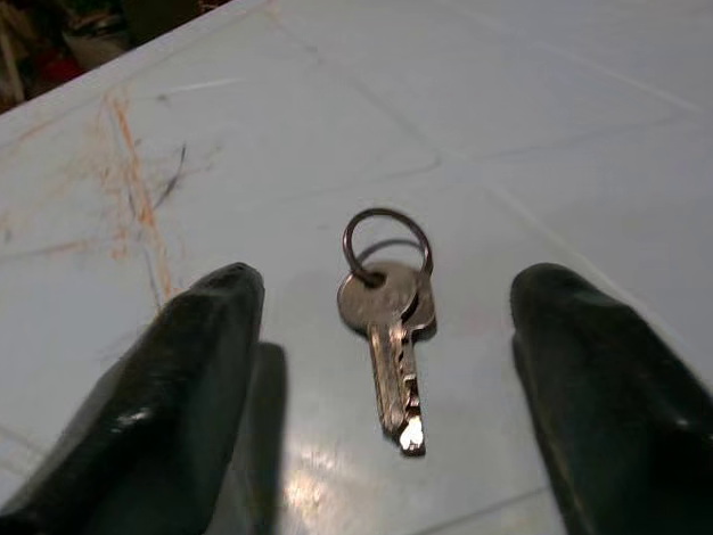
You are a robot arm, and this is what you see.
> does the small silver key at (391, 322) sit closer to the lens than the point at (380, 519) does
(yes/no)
no
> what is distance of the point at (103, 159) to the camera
18.3 centimeters
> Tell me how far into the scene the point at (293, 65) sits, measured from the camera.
24.5 centimeters
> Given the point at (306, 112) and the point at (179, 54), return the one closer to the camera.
the point at (306, 112)
